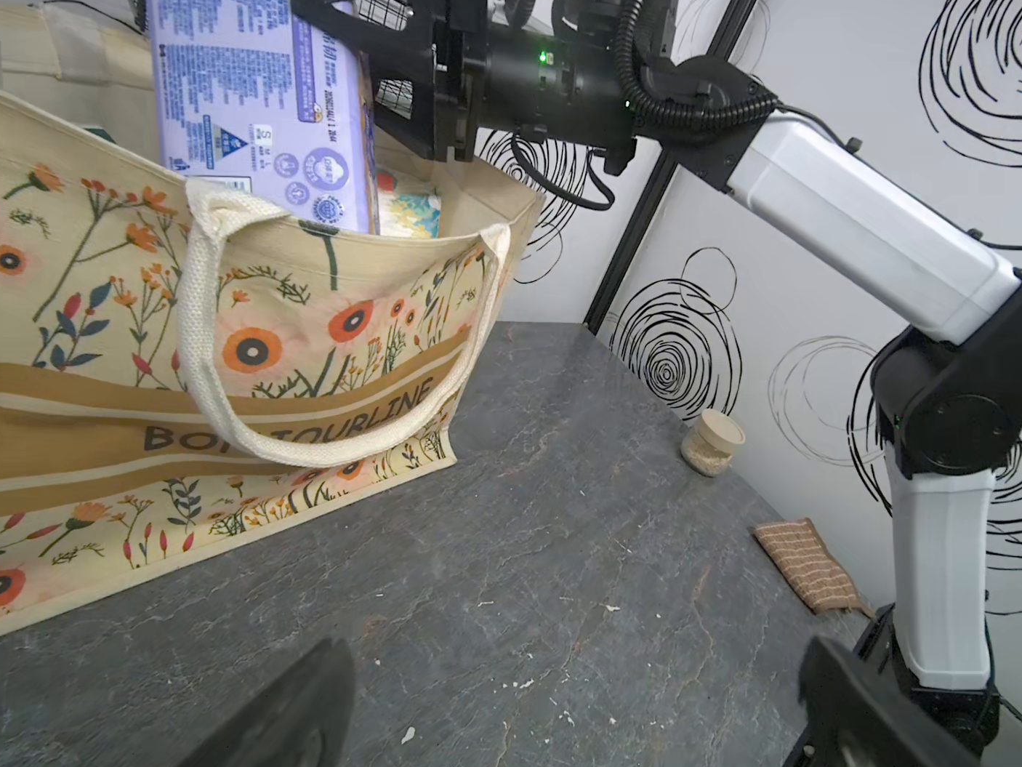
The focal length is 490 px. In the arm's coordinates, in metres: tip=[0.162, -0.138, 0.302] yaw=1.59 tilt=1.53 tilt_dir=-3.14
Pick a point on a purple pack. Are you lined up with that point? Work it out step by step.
Purple pack: at (262, 87)
Going straight down, the gripper lands: below the picture
Error right in the picture ≈ -0.193 m
Error up in the picture ≈ 0.244 m
Picture right, in the arm's axes = (cos(yaw), sin(yaw)) = (cos(1.59), sin(1.59)) = (-0.019, 1.000)
Picture up, in the arm's axes = (-sin(yaw), cos(yaw)) = (-1.000, -0.019)
Move = error right × picture right + error up × picture up = -0.193 × (-0.019, 1.000) + 0.244 × (-1.000, -0.019) = (-0.240, -0.198) m
Target = tip + move = (0.162, -0.138) + (-0.240, -0.198) = (-0.078, -0.336) m
Length of the move = √((-0.240)² + (-0.198)²) = 0.311 m
Lined up (within 0.02 m)? 0.311 ≥ 0.02, so no
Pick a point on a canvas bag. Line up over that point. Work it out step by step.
Canvas bag: at (87, 484)
Going straight down, the gripper lands: below the picture
Error right in the picture ≈ -0.230 m
Error up in the picture ≈ 0.170 m
Picture right, in the arm's axes = (cos(yaw), sin(yaw)) = (cos(1.59), sin(1.59)) = (-0.019, 1.000)
Picture up, in the arm's axes = (-sin(yaw), cos(yaw)) = (-1.000, -0.019)
Move = error right × picture right + error up × picture up = -0.230 × (-0.019, 1.000) + 0.170 × (-1.000, -0.019) = (-0.166, -0.233) m
Target = tip + move = (0.162, -0.138) + (-0.166, -0.233) = (-0.004, -0.371) m
Length of the move = √((-0.166)² + (-0.233)²) = 0.286 m
Lined up already (within 0.02 m)? 0.286 ≥ 0.02, so no
